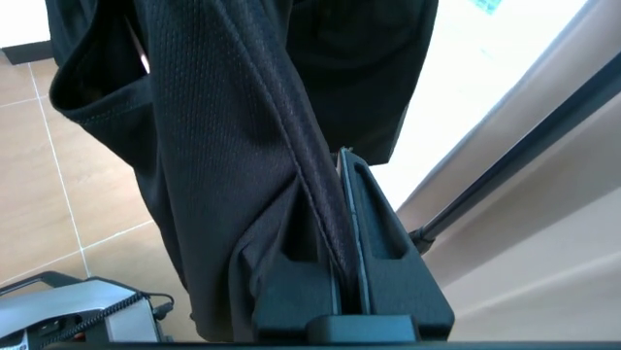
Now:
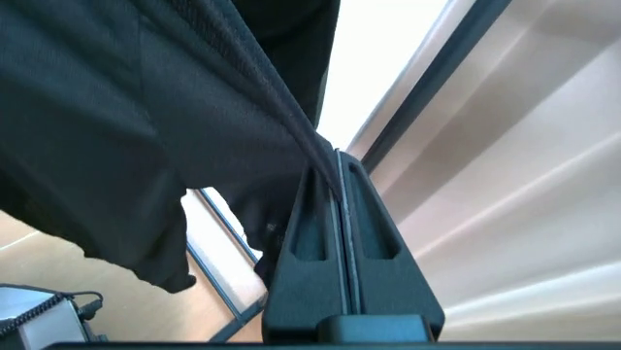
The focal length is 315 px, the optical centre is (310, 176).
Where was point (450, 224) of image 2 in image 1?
[537, 275]
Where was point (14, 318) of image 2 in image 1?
[102, 309]
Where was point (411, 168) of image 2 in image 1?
[495, 210]
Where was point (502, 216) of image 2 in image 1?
[607, 275]
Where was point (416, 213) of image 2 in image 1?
[496, 258]
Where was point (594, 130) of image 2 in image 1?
out of view
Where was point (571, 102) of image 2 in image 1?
out of view
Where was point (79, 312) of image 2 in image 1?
[153, 312]
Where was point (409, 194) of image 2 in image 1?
[490, 237]
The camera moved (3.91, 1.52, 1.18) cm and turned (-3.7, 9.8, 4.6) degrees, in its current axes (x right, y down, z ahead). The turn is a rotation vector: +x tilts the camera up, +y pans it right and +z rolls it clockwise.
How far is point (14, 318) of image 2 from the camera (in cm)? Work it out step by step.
In image 1: (102, 309)
Lens distortion: too large to triangulate
Estimated depth ≈ 67.8 cm
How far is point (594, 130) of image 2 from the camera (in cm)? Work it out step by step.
In image 1: out of view, so can't triangulate
Estimated depth ≈ 36.0 cm
